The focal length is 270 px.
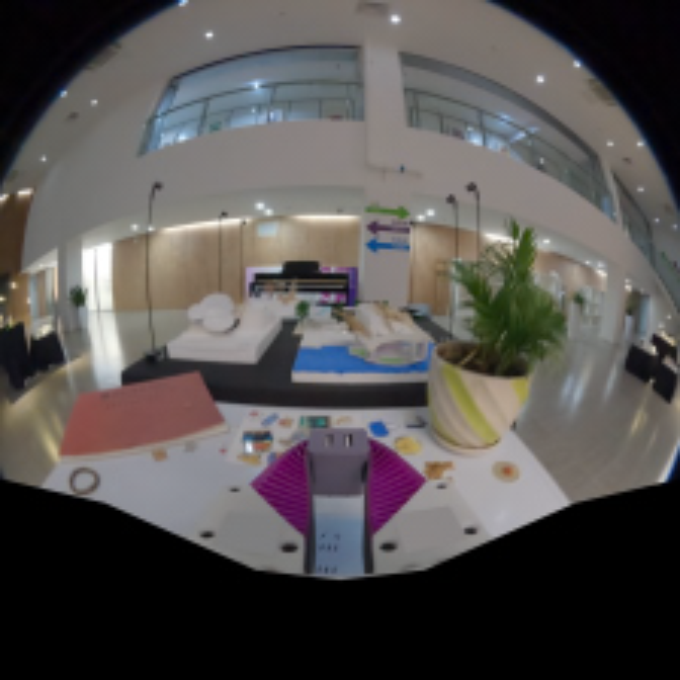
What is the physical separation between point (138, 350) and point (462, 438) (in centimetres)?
390.1

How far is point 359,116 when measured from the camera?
368.4cm

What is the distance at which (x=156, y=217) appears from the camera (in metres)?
3.613

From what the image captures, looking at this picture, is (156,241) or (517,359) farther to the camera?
(156,241)

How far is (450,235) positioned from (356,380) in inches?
211.77

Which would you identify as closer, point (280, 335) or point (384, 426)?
point (384, 426)

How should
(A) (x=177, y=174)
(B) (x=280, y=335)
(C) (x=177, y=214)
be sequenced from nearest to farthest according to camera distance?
(B) (x=280, y=335)
(A) (x=177, y=174)
(C) (x=177, y=214)

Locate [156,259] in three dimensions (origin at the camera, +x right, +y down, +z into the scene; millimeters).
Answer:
(-4310, -1859, 4899)

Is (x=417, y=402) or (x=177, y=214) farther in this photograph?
(x=177, y=214)

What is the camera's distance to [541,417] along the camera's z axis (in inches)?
68.35

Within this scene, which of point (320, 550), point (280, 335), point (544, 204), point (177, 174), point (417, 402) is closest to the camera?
point (320, 550)

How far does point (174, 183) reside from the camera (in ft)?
9.493

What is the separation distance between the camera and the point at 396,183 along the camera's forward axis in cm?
303.4

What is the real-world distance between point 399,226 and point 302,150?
1683mm

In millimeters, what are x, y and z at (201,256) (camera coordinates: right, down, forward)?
(-2993, -1781, 4991)

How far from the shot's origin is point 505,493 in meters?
0.270

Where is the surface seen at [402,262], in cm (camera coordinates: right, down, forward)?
(81.7, -100.8, 334.9)

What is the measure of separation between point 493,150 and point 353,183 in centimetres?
239.9

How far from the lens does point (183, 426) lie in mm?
392

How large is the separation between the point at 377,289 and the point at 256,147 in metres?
2.662

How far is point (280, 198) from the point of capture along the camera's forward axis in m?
3.599

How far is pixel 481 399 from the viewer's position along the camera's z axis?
0.311 m

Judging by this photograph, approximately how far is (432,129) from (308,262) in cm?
377.6
